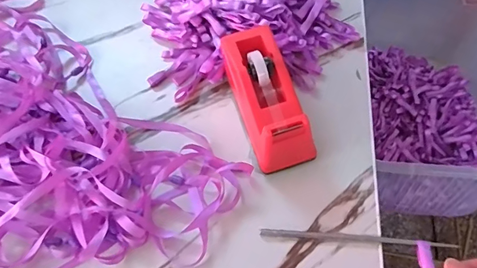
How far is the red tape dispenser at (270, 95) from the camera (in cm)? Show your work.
Endpoints: (243, 30), (291, 166)
Actual size ≈ 15.6 cm
Apparent size = √((291 − 243)² + (166 − 30)²) = 144 px
Focal length ≈ 400 px
Distance from the camera = focal length × actual size ÷ apparent size = 400 × 15.6 ÷ 144 = 43.3 cm
